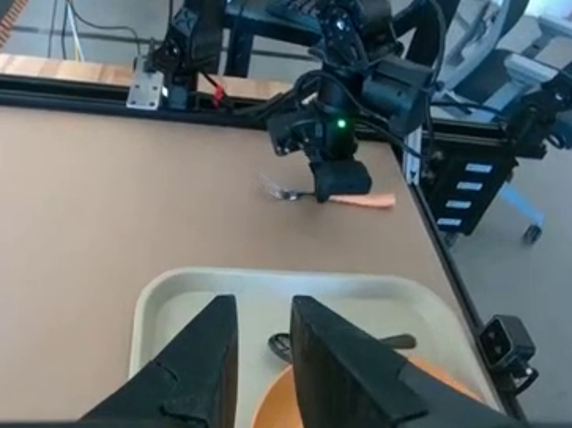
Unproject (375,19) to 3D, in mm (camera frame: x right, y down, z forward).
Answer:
(94, -208, 569)

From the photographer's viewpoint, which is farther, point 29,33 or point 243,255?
point 29,33

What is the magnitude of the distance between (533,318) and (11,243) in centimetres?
190.6

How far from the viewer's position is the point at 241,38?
48.66 inches

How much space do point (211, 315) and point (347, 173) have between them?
21.95 inches

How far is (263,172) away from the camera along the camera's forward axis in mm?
793

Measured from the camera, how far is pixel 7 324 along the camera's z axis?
19.61 inches

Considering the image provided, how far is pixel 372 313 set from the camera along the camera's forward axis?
0.62 meters

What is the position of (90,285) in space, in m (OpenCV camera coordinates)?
(-0.225, 0.082, 0.561)

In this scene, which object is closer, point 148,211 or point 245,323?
point 245,323

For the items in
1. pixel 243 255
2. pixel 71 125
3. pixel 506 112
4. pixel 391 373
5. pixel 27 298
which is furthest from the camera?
pixel 506 112

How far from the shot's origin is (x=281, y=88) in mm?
990

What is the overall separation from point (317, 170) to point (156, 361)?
1.936 feet

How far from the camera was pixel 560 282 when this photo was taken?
2.17 meters

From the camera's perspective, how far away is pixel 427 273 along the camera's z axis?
2.299ft

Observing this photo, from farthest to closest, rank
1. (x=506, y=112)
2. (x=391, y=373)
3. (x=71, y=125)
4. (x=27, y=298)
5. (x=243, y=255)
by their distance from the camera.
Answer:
(x=506, y=112)
(x=71, y=125)
(x=243, y=255)
(x=27, y=298)
(x=391, y=373)

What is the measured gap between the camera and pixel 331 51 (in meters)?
0.60

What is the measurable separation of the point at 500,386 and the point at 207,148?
0.52 metres

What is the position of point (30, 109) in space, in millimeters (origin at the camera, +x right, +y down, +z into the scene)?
(-422, -174, 798)

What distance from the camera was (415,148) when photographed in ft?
2.89

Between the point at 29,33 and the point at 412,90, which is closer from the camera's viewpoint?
the point at 412,90

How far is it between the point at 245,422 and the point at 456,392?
1.466ft

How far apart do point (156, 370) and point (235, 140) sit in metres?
0.79
